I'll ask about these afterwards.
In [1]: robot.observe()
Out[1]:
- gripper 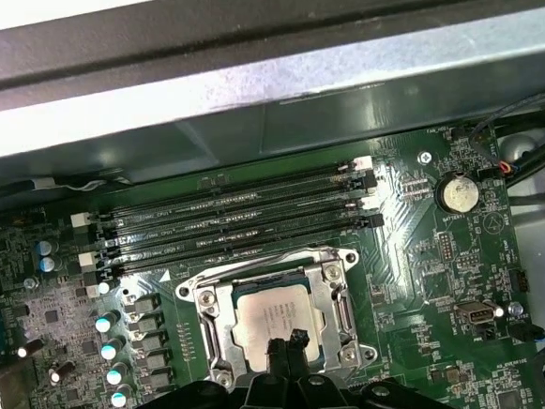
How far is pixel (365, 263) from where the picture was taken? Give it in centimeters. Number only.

21.2

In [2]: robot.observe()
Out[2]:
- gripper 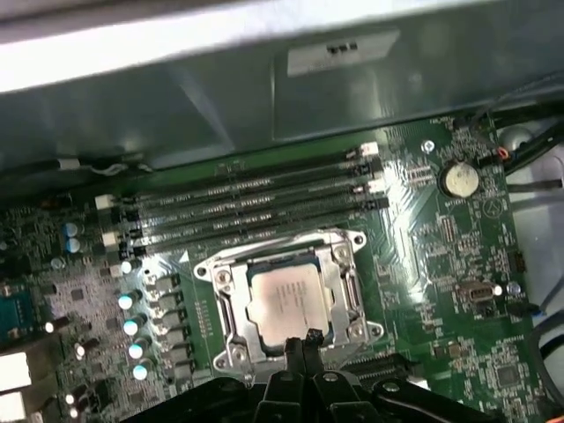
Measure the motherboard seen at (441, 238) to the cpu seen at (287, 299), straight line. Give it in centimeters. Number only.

10.1

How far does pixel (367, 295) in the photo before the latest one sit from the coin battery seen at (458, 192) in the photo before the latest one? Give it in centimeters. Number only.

7.6

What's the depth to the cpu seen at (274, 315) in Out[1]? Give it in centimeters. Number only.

20.1

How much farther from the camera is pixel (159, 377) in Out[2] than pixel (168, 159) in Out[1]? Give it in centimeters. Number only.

4.2

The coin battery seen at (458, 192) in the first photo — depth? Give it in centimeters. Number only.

20.9

